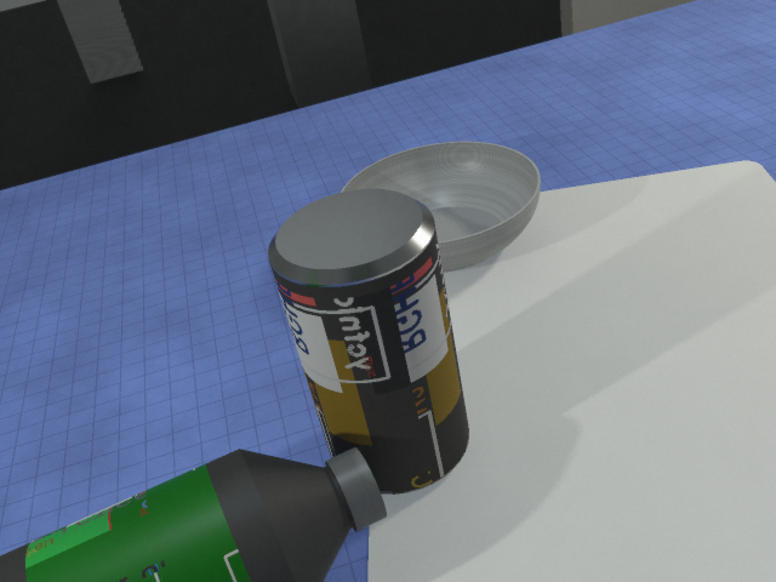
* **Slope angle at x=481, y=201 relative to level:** 37 degrees
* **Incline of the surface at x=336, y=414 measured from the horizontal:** 90 degrees
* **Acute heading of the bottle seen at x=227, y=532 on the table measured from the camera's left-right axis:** 25 degrees
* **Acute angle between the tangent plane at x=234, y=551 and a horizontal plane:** 43 degrees
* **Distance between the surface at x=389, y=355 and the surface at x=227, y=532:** 3 inches
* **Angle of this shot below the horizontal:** 35 degrees
